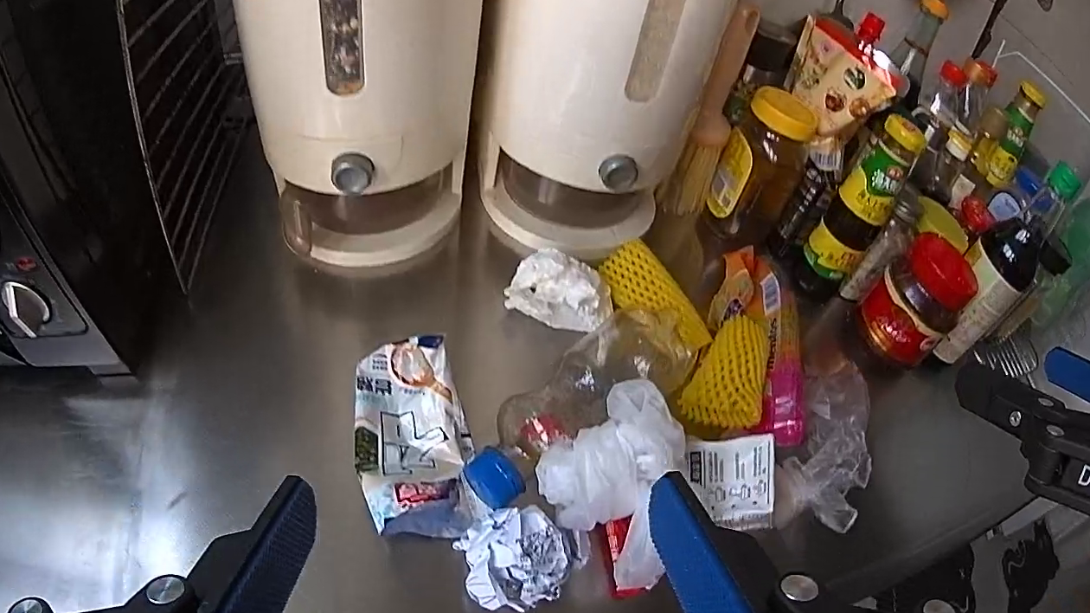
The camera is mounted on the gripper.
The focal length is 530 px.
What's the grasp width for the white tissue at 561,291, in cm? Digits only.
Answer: 4.8
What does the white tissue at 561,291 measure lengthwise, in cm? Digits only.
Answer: 7.2
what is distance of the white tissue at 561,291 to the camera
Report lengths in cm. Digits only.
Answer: 35.2
